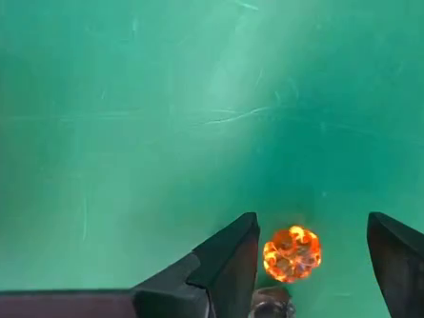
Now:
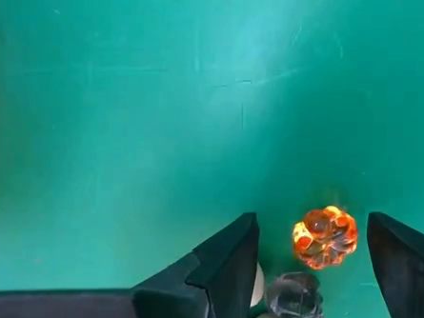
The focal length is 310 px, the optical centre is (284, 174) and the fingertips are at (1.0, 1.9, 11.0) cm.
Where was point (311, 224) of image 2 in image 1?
[279, 242]
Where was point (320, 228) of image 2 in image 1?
[286, 245]
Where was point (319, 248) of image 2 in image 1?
[288, 263]
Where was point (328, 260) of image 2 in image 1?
[296, 274]
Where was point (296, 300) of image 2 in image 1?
[271, 312]
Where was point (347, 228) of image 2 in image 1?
[310, 244]
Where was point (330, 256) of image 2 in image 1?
[298, 270]
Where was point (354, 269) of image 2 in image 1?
[322, 282]
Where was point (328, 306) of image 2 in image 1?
[300, 316]
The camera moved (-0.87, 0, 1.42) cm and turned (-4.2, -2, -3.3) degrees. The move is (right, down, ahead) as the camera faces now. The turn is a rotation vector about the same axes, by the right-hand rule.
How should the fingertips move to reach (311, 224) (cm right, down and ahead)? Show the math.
Same point in image 1: (279, 242)
Lens distortion: small
Without the rotation = (279, 242) rotated by (4.2, 2, 3.3) degrees = (287, 218)
Parallax in x = 287 - 311 = -24 px
Pixels from centre = 287 - 284 = 3 px
Depth = (focal length * move right - pixels from centre * move ahead) / parallax = (310 * (-0.87) - 3 * 1.42) / (-24) = (-269.7 - 4.26) / (-24) = -273.96 / (-24) = 11.4 cm
Right of the camera = (x - centre x) * depth / focal length = (311 - 284) * 11.4 / 310 = 1.0 cm
Down from the camera = (y - centre y) * depth / focal length = (224 - 174) * 11.4 / 310 = 1.8 cm
Offset = (right, down, depth) - fingertips = (1.0, 1.8, 11.4) - (1.0, 1.9, 11.0) = (0.0, -0.1, 0.4) cm
Between the fingers? yes
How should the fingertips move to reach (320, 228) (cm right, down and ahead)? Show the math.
Same point in image 1: (286, 245)
Lens distortion: small
Without the rotation = (286, 245) rotated by (4.2, 2, 3.3) degrees = (293, 222)
Parallax in x = 293 - 320 = -27 px
Pixels from centre = 293 - 284 = 9 px
Depth = (focal length * move right - pixels from centre * move ahead) / parallax = (310 * (-0.87) - 9 * 1.42) / (-27) = (-269.7 - 12.78) / (-27) = -282.48 / (-27) = 10.5 cm
Right of the camera = (x - centre x) * depth / focal length = (320 - 284) * 10.5 / 310 = 1.2 cm
Down from the camera = (y - centre y) * depth / focal length = (228 - 174) * 10.5 / 310 = 1.8 cm
Offset = (right, down, depth) - fingertips = (1.2, 1.8, 10.5) - (1.0, 1.9, 11.0) = (0.2, -0.1, -0.5) cm
Between the fingers? yes
